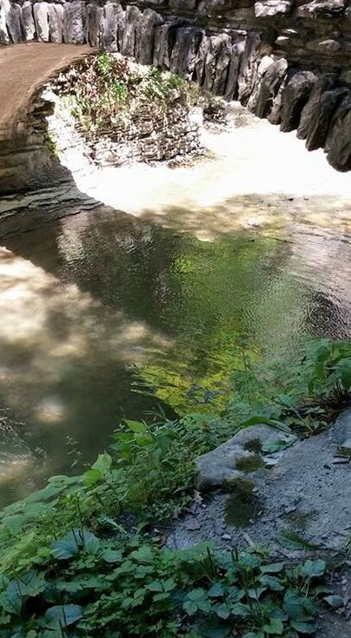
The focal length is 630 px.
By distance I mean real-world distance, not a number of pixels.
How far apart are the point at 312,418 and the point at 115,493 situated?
3.61 ft

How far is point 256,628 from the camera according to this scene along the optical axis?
1.85 m

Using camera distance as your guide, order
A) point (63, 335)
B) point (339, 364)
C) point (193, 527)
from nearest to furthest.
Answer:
point (193, 527) → point (339, 364) → point (63, 335)

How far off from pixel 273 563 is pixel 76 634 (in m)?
0.69

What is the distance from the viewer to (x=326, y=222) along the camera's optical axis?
9.30 metres

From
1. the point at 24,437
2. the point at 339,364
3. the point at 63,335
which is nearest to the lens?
the point at 339,364

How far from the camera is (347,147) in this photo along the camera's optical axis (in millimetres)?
3850

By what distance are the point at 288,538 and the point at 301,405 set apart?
1.19m

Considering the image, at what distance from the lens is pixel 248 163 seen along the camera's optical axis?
465 inches

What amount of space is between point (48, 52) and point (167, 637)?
30.5ft

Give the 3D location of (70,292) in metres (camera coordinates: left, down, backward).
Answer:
(1.31, -0.33, -7.94)

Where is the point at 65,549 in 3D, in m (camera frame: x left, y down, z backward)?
(0.40, 0.84, -2.24)

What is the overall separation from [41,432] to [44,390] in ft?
2.23

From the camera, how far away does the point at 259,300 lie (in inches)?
291

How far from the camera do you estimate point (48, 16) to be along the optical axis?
24.9 ft

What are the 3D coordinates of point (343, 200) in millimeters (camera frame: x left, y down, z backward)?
(-2656, -1873, -10007)

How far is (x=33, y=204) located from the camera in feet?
35.6

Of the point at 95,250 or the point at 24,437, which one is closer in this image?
the point at 24,437

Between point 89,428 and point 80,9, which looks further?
point 80,9

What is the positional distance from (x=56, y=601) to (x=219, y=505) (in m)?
0.83

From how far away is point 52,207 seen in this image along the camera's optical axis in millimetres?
10671

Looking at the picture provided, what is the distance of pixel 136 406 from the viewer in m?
5.52

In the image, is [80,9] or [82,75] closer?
[80,9]
